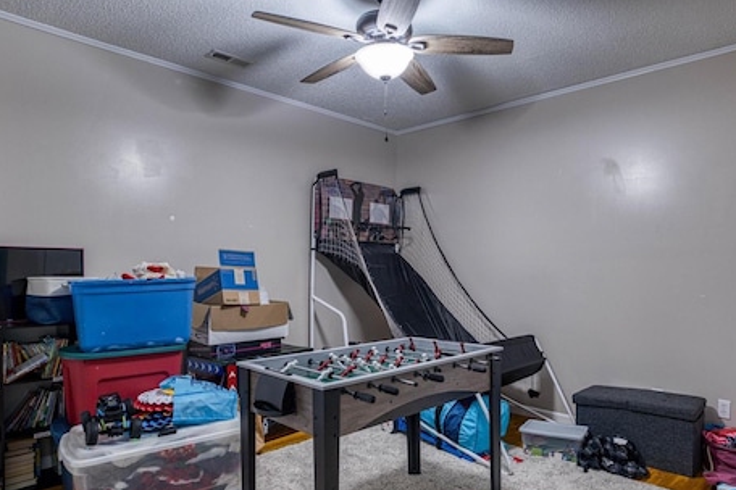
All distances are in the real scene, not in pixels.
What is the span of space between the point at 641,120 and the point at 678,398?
1.92 meters

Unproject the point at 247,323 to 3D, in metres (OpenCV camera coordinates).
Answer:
(-0.81, 0.54, 3.41)

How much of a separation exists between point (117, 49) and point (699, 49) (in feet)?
12.4

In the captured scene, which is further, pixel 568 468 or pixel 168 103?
pixel 168 103

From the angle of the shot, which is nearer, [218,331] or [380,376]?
[380,376]

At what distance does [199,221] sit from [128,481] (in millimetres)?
1947

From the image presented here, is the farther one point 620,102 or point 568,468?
point 620,102

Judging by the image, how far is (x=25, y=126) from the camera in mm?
3101

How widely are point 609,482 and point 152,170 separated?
3.54 meters

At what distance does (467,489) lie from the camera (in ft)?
8.36

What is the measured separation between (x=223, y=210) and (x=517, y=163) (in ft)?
7.93

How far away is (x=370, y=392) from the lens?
1.88 m

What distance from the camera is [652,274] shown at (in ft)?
10.4

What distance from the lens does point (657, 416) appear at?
273cm

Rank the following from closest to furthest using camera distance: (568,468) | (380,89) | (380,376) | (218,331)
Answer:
1. (380,376)
2. (568,468)
3. (218,331)
4. (380,89)

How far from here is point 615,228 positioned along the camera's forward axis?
3.37 metres

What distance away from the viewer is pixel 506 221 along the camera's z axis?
409 cm

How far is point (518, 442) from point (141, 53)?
3689 mm

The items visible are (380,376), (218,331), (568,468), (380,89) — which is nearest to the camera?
(380,376)

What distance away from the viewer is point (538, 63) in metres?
3.29

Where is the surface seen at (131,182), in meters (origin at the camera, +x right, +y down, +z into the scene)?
(-1.57, -0.41, 3.47)

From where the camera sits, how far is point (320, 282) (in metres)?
4.47

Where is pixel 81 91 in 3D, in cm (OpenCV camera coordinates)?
(-177, -96, 330)
